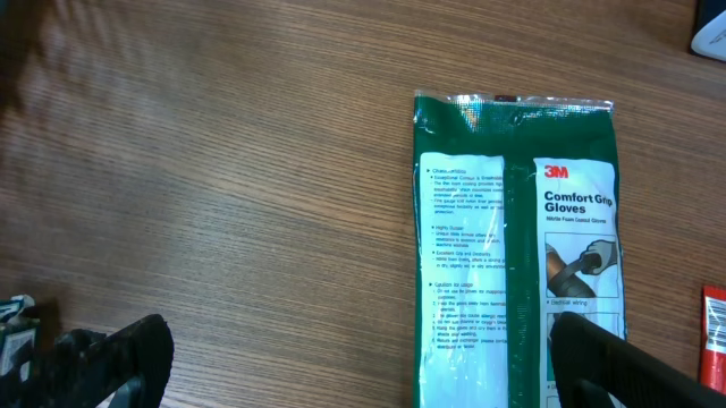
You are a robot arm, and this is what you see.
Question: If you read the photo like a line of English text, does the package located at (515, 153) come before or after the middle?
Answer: after

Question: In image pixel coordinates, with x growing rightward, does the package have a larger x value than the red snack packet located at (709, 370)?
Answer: no

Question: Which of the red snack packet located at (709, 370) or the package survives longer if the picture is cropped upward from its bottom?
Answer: the package

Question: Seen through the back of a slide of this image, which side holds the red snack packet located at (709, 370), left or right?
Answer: left

